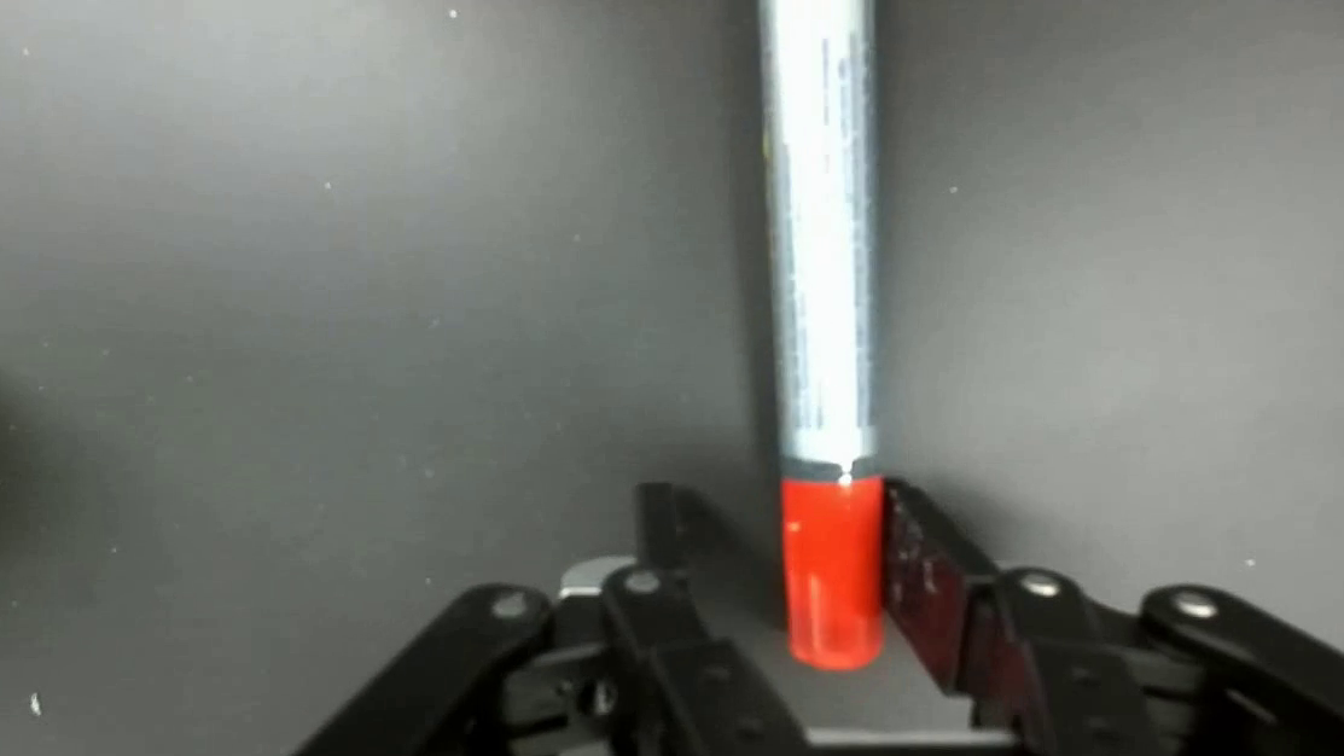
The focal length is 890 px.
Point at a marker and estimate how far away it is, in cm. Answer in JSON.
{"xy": [826, 302], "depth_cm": 14.8}
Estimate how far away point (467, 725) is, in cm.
10.1
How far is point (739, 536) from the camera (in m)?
0.176
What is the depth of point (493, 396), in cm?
17.7
